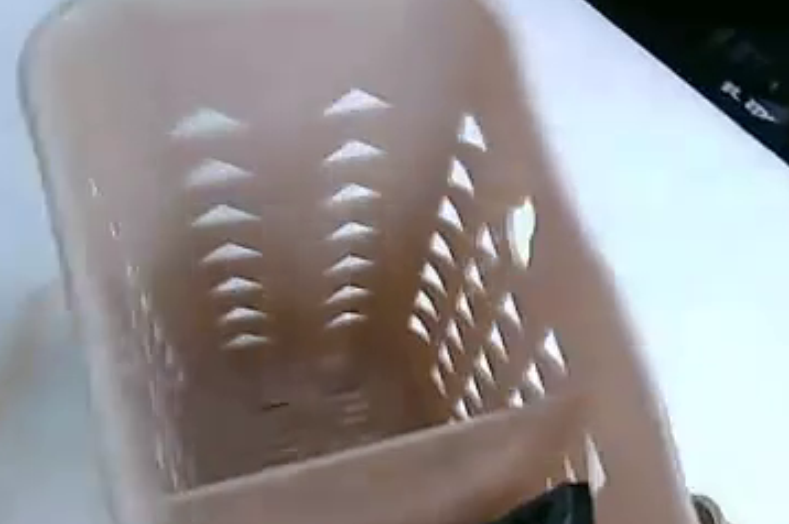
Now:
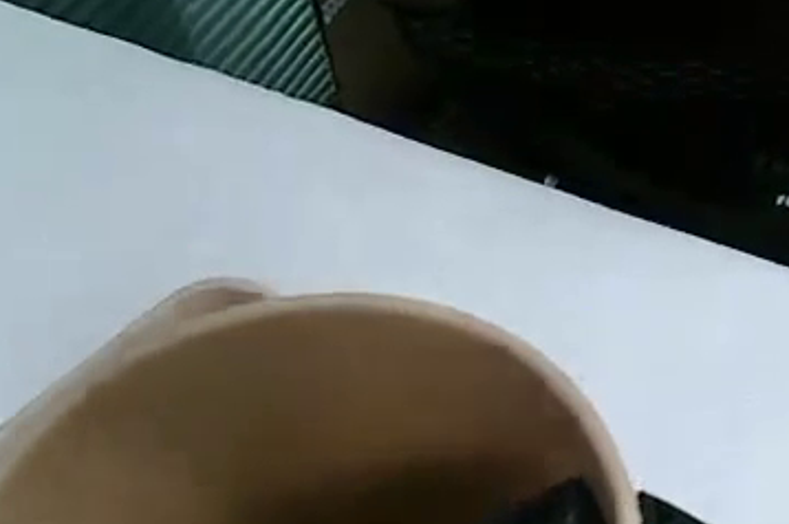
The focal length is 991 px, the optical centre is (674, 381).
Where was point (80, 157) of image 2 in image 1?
out of view
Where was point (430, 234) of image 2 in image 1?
out of view
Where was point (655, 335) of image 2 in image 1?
[592, 150]
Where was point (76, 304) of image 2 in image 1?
out of view
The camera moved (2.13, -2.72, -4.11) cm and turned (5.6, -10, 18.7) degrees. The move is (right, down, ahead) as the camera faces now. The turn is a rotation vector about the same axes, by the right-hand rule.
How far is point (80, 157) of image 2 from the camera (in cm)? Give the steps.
In image 1: out of view, so can't triangulate
Depth ≈ 46.2 cm
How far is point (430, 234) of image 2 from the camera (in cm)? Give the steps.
In image 1: out of view, so can't triangulate
Depth ≈ 45.3 cm
